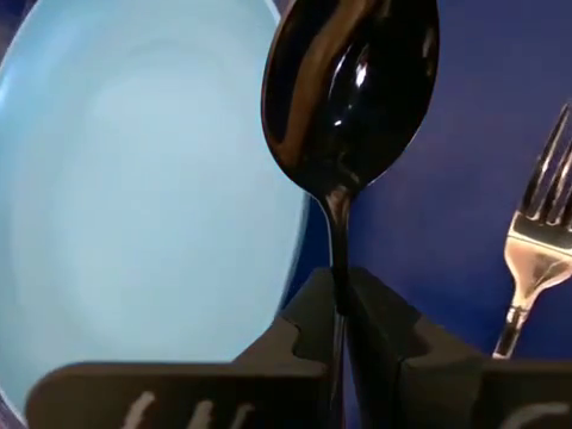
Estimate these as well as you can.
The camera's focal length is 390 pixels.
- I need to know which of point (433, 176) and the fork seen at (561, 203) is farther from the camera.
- In terms of distance to the camera, between point (433, 176) and the fork seen at (561, 203) the larger belongs to point (433, 176).
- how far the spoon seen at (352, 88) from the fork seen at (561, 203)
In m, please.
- Measured point to point, the spoon seen at (352, 88) and the fork seen at (561, 203) are 0.080 m apart.
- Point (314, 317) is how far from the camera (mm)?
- From the viewpoint of this photo, point (314, 317) is 72 mm away.
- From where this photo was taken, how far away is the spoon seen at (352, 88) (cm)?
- The camera sees the spoon seen at (352, 88) at a depth of 9.4 cm.
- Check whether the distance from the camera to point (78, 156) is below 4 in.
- No.
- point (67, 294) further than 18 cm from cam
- Yes.
